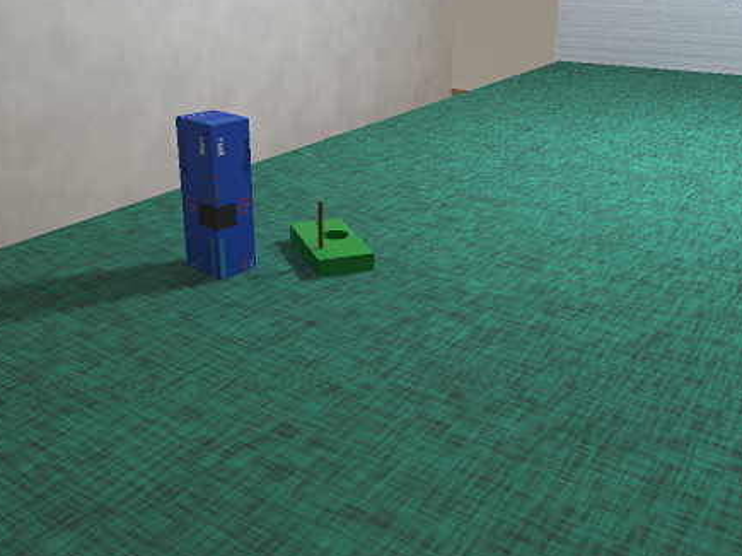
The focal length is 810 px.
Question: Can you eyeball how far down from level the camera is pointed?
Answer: around 23°

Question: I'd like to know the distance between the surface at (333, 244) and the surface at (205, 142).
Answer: around 13.9 cm

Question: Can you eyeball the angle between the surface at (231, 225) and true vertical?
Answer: around 0°

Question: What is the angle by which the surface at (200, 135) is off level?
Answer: around 90°

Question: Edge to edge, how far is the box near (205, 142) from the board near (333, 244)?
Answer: around 4.3 cm

